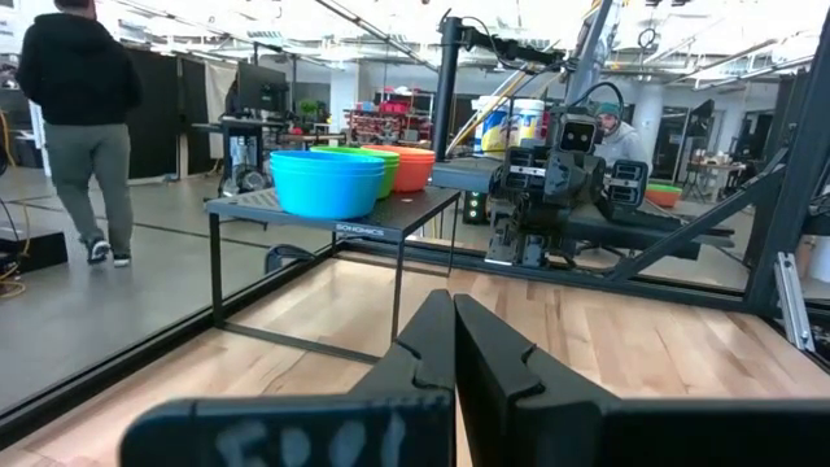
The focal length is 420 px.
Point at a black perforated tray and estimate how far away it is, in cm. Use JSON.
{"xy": [402, 213], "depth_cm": 50.4}
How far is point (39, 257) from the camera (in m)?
2.571
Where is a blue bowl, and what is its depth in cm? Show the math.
Position in the image: (320, 195)
Endpoints: (278, 194), (377, 193)
Apparent size = sqrt((377 - 278)^2 + (194 - 193)^2) = 99 px
True size ≈ 10.4 cm
Distance = focal length * true size / apparent size = 420 * 10.4 / 99 = 44.1 cm
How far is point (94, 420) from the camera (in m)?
0.330
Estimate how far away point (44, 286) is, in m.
2.314
